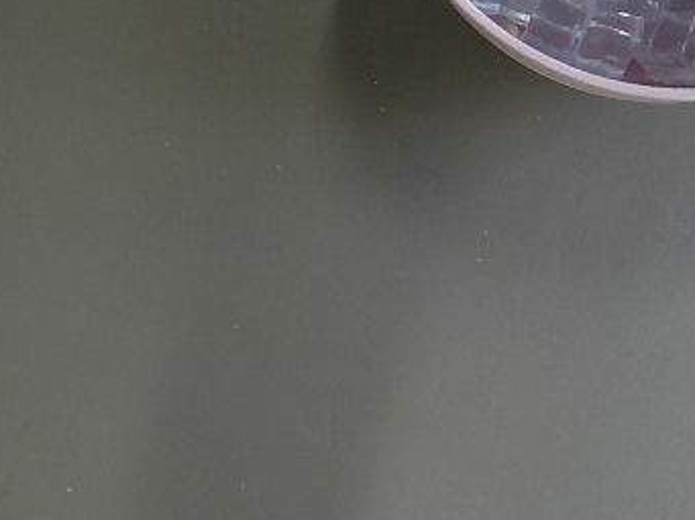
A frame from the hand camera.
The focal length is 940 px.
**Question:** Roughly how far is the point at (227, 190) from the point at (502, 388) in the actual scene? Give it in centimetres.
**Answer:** Looks like 13.9 centimetres.

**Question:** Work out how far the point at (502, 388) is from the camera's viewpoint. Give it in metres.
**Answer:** It's roughly 0.377 metres from the lens.

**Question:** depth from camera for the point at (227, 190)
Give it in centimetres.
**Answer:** Estimated at 39.3 centimetres.

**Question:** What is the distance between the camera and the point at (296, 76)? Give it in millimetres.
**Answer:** Around 393 millimetres.

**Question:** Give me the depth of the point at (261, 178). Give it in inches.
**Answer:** Its depth is about 15.4 inches.

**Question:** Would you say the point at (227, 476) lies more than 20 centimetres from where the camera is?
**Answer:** Yes.

